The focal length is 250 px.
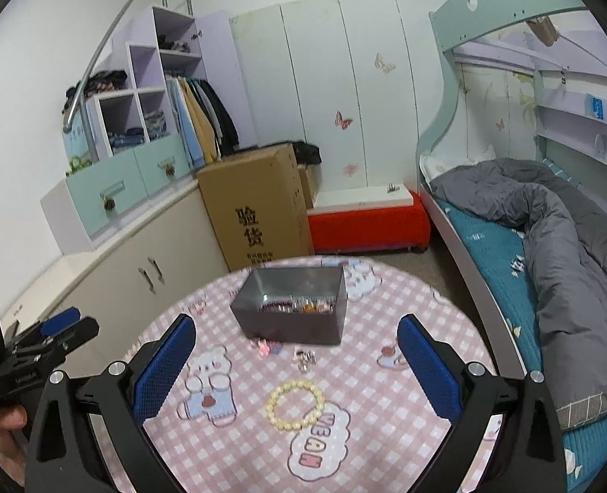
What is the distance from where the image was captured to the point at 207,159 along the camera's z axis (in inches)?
50.03

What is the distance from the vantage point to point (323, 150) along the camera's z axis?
166.4 centimetres

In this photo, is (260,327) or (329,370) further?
(260,327)

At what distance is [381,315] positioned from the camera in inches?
13.47

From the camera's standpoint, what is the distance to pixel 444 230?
1182 millimetres

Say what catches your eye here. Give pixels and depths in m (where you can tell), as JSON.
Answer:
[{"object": "pink checked cloth", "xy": [357, 428], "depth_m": 0.209}, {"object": "red bench", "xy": [368, 229], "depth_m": 1.528}, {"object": "tall cardboard box", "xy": [256, 205], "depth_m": 1.171}, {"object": "silvery trinket", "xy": [305, 357], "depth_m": 0.305}, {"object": "cream bead bracelet", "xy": [295, 403]}, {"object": "dark grey open box", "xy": [292, 307]}]

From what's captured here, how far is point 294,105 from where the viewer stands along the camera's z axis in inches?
59.63

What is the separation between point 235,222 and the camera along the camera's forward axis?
1237 mm

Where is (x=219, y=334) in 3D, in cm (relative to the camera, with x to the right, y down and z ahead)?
(-13.3, 14.0, 36.9)

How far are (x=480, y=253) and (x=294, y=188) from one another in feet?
3.008

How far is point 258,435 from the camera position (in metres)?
0.218

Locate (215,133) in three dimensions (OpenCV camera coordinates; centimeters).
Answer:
(-52.6, -68.2, 134.6)

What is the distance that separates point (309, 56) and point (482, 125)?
1303mm

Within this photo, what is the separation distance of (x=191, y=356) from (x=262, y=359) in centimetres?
11.7

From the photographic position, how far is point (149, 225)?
0.864 m

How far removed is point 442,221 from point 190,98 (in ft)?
5.057

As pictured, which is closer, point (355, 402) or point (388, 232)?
point (355, 402)

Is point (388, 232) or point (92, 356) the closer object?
point (92, 356)
